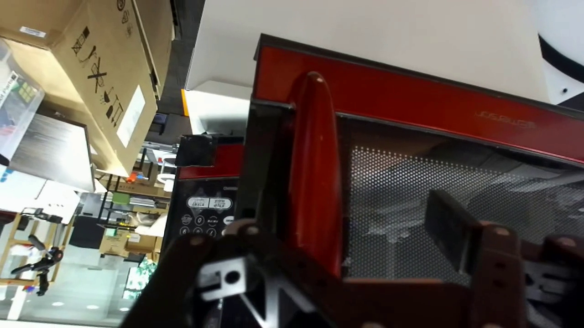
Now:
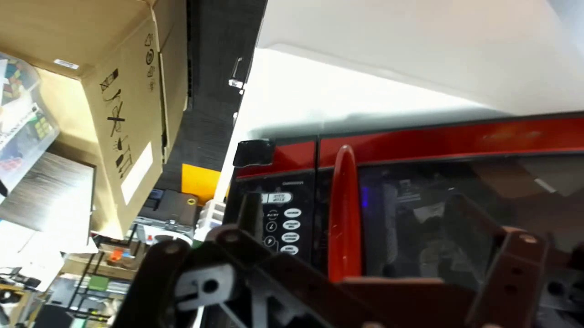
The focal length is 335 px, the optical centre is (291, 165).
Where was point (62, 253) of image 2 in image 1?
[76, 192]
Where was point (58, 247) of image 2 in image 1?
[71, 189]
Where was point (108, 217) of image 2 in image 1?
[110, 160]
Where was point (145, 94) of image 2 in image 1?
[123, 42]
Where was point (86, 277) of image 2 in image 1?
[110, 193]
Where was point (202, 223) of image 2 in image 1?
hidden
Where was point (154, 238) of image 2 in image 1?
[164, 160]
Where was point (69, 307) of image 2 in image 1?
[99, 217]
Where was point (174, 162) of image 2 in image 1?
[172, 88]
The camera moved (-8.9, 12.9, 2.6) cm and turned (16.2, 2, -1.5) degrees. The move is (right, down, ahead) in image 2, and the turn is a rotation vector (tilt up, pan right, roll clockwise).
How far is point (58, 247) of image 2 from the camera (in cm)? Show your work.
Same point in image 1: (71, 189)
Lens distortion: small
Corrected for the turn = (71, 189) rotated by (-16.2, -2, 1.5) degrees = (38, 284)
Disparity in y = 284 - 247 = 37 px
Pixels from centre = 284 - 165 = 119 px
Depth = (focal length * move down - pixels from centre * move ahead) / disparity = (335 * 12.9 - 119 * 2.6) / 37 = (4321.5 - 309.4) / 37 = 4012.1 / 37 = 108.4 cm
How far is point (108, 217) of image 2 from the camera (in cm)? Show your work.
Same point in image 1: (110, 160)
Lens distortion: small
Corrected for the turn = (110, 160) rotated by (-16.2, -2, 1.5) degrees = (87, 253)
Disparity in y = 253 - 217 = 36 px
Pixels from centre = 253 - 165 = 88 px
Depth = (focal length * move down - pixels from centre * move ahead) / disparity = (335 * 12.9 - 88 * 2.6) / 36 = (4321.5 - 228.8) / 36 = 4092.7 / 36 = 113.7 cm
